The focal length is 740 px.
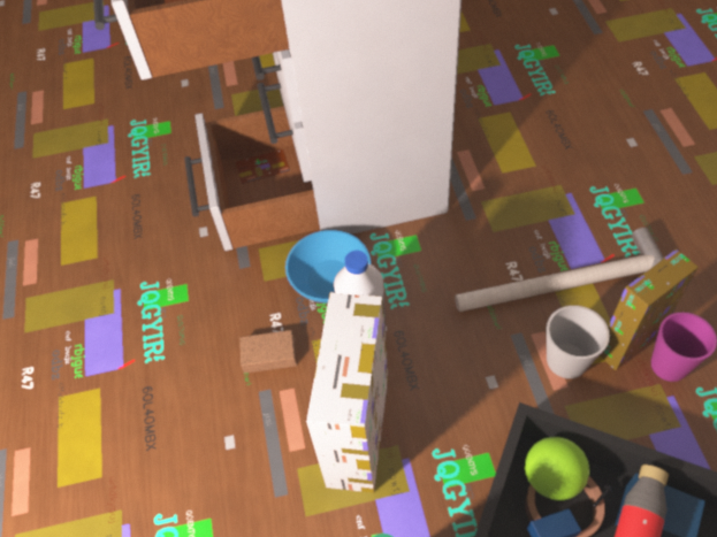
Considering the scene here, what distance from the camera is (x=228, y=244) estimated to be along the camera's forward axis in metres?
1.178

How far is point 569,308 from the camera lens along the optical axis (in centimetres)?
101.2

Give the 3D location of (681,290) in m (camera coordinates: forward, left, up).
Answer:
(0.958, -0.416, -0.028)

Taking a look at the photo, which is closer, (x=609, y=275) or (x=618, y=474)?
(x=618, y=474)

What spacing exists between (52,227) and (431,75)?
69.8cm

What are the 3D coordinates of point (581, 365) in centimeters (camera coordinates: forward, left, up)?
(99.1, -29.7, -12.9)

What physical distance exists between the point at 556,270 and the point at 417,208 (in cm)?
23.8

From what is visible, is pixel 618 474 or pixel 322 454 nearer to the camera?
pixel 322 454

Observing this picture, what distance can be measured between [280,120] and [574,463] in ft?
2.376

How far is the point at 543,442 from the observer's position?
0.904 m

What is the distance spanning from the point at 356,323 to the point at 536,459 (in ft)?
0.898

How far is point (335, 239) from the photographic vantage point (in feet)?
3.829

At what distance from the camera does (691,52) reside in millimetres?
1400

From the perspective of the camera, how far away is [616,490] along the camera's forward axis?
0.949 metres

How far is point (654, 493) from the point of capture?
0.852 metres

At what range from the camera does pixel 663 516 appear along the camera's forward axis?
0.846m
